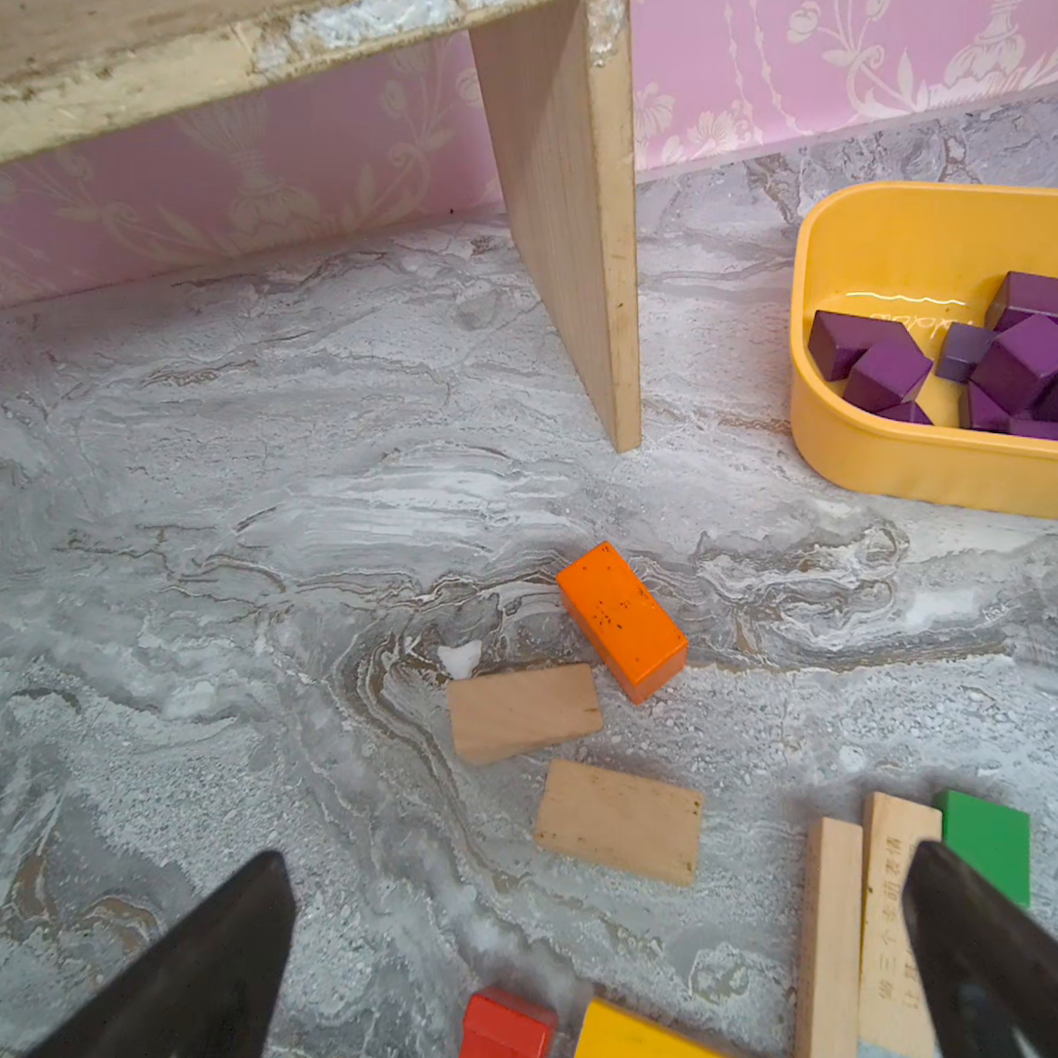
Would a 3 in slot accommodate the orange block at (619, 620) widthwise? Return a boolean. true
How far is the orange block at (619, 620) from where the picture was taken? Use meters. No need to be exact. 0.27 m
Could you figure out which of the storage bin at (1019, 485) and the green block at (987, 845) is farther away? the storage bin
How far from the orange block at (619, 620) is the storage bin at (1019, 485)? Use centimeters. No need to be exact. 19 cm
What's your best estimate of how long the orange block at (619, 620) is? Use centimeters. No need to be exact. 6 cm
